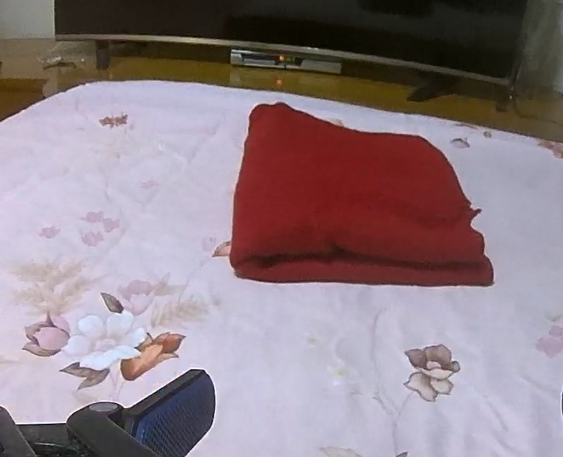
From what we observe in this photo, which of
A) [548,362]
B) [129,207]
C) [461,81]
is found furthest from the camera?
[461,81]

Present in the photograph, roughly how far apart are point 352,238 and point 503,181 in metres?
0.274

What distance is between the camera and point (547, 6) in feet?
3.794

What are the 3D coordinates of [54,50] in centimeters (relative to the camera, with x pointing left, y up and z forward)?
(70.9, 52.9, 144.2)

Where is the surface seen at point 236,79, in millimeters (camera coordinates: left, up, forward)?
(111, 339, 1189)

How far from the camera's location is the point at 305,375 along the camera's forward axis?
34.8 cm

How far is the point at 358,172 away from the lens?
0.571 meters

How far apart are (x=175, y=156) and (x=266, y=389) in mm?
350

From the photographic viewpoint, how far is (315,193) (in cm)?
53.3

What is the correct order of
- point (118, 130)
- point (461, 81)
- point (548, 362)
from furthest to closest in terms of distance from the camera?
point (461, 81), point (118, 130), point (548, 362)

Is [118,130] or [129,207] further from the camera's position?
[118,130]

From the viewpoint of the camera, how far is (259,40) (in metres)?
1.193

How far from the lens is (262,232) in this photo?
1.554 feet

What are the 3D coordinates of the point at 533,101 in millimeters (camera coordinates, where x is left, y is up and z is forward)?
(-619, 326, 1196)

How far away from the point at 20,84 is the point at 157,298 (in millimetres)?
1201

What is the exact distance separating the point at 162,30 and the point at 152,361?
1.065 m

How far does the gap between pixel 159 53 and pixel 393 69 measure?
0.611 m

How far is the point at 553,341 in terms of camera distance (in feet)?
1.249

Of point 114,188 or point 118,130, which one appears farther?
point 118,130

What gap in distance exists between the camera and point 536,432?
1.005ft

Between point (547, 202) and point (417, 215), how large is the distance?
19.4 cm

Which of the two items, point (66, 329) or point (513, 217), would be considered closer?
point (66, 329)

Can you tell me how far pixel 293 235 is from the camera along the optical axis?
46.9cm
